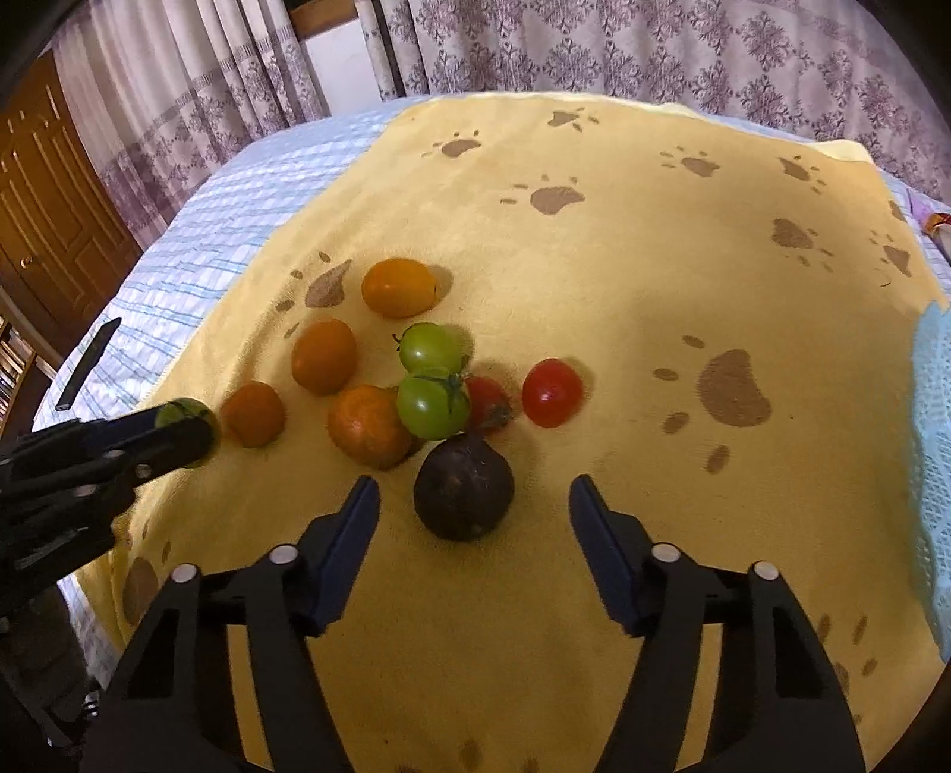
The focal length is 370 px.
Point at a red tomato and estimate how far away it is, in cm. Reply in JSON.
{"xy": [553, 390], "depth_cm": 14.5}
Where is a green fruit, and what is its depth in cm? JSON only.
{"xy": [434, 409], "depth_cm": 13.3}
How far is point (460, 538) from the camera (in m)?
0.128
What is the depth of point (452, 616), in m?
0.120
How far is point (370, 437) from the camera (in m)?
0.147
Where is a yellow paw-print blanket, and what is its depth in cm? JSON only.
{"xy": [734, 291], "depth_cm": 16.7}
